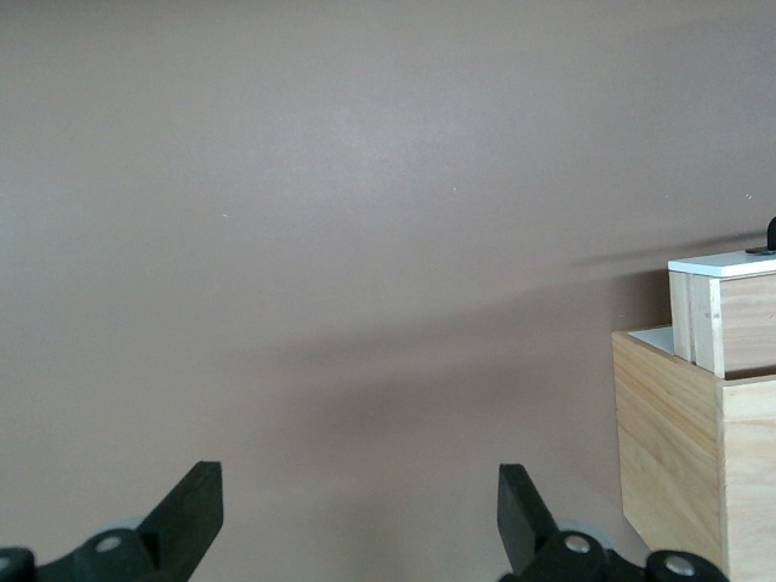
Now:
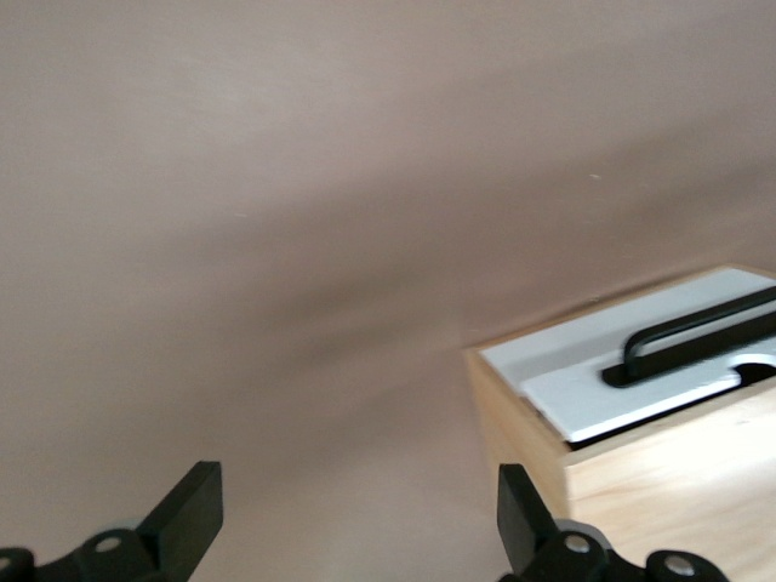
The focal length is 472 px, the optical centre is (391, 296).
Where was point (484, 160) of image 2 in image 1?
[652, 167]
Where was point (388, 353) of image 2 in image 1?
[545, 318]
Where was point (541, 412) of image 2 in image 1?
[694, 359]
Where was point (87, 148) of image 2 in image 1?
[363, 119]
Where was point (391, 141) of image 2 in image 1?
[578, 142]
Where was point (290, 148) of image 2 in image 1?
[501, 137]
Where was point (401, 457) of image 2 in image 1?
[539, 420]
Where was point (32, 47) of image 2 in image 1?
[349, 51]
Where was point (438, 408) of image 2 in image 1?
[579, 379]
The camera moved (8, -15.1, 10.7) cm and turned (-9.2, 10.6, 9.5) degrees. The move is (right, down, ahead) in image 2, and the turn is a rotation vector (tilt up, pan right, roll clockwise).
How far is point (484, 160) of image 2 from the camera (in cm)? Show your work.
Same point in image 1: (652, 167)
Lens distortion: small
With the camera's turn undone = (652, 167) rotated by (9.2, -10.6, -9.5) degrees = (530, 60)
Parallax in y = 60 - 160 = -100 px
Pixels from centre = 60 - 296 = -236 px
Depth = (focal length * move down - pixels from centre * move ahead) / parallax = (472 * (-15.1) - (-236) * 10.7) / (-100) = (-7127.2 - (-2525.2)) / (-100) = -4602 / (-100) = 46.0 cm
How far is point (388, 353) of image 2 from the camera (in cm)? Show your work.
Same point in image 1: (545, 318)
Lens distortion: small
With the camera's turn undone = (545, 318) rotated by (9.2, -10.6, -9.5) degrees = (449, 225)
Parallax in y = 225 - 353 = -128 px
Pixels from centre = 225 - 296 = -71 px
Depth = (focal length * move down - pixels from centre * move ahead) / parallax = (472 * (-15.1) - (-71) * 10.7) / (-128) = (-7127.2 - (-759.7)) / (-128) = -6367.5 / (-128) = 49.7 cm
